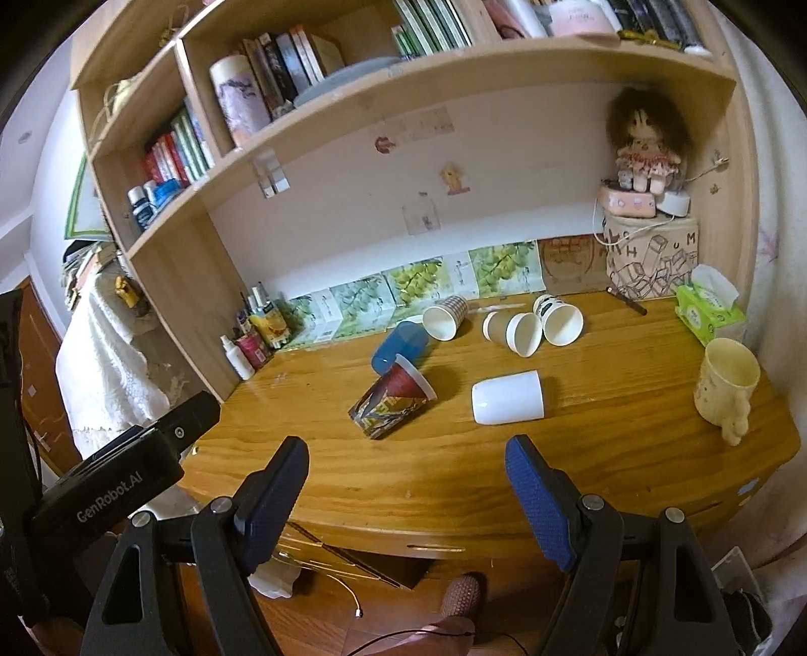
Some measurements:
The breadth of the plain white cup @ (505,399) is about 5.9 centimetres.
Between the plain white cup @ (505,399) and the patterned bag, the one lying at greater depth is the patterned bag.
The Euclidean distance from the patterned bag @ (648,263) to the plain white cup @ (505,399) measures 40.1 centimetres.
